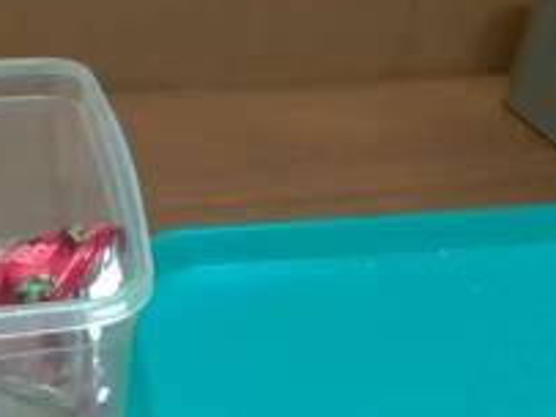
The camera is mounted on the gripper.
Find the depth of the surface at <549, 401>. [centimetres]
37.1

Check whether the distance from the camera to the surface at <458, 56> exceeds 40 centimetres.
Yep.

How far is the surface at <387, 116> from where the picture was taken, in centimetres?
61.5

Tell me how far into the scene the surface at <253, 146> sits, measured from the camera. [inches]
22.1

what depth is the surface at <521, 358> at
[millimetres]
394

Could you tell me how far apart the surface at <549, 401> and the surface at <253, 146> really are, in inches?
10.1

